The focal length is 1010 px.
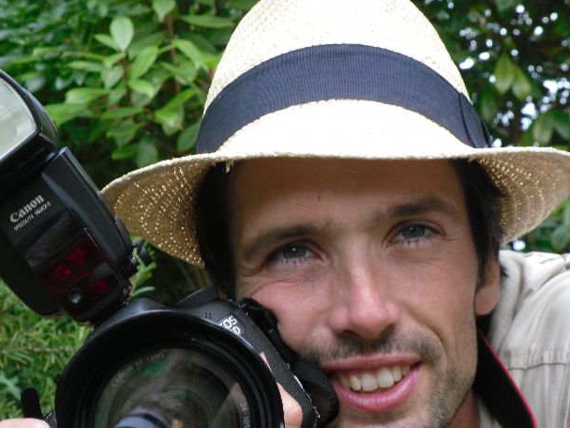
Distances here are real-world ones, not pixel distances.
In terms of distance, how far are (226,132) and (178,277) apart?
925mm

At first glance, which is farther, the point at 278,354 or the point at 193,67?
the point at 193,67

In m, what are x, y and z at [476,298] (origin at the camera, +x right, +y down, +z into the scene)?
(0.31, 0.14, 1.65)

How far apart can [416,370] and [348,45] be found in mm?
493

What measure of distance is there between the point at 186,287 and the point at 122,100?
0.51m

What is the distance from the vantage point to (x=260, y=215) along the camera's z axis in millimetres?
1537

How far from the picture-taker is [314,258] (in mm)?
1507

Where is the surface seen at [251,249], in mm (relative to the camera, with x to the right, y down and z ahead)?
(-52, 54, 1558)

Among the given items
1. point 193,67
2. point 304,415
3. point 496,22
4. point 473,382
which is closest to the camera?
point 304,415

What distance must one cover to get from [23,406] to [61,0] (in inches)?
50.9

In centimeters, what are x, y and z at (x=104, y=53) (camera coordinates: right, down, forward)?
(-41, -36, 226)

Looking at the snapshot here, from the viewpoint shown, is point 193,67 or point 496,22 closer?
point 193,67

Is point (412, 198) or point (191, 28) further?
point (191, 28)

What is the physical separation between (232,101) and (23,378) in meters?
0.72

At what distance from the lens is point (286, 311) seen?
4.91ft

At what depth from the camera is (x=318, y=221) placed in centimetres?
146

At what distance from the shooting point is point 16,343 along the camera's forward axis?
1.63 meters

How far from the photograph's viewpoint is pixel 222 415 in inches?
48.5

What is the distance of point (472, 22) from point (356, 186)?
1.11 metres

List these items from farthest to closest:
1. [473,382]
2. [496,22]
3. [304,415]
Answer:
[496,22]
[473,382]
[304,415]

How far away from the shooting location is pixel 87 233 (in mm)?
1233

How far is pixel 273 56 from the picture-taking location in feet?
5.09

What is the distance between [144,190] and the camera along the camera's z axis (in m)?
1.66
